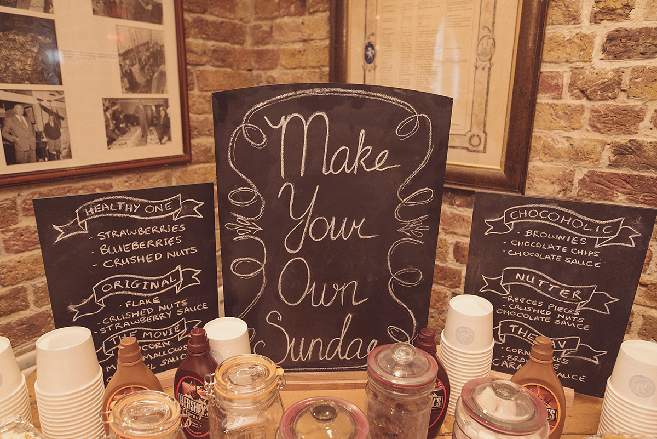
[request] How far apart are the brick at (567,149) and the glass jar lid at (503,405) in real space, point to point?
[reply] 81.3 centimeters
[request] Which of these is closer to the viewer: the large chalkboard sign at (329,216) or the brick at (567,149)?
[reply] the large chalkboard sign
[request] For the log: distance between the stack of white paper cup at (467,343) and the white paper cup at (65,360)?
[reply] 58.9 centimeters
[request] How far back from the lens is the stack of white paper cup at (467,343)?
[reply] 77.2 centimeters
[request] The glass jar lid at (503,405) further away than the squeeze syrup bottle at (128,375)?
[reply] no
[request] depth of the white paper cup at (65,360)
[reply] 68.3 centimeters
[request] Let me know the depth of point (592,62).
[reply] 113.1 centimeters
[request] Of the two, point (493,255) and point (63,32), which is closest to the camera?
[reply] point (493,255)
